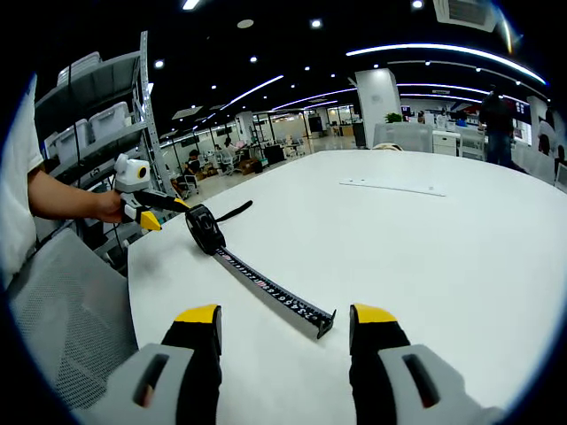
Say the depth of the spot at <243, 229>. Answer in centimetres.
38.3
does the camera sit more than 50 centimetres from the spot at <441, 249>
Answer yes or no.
no
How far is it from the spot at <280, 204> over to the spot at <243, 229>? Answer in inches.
5.0
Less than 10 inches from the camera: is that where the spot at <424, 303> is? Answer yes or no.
yes
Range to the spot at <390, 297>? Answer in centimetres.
16.6
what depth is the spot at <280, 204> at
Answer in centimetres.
46.8
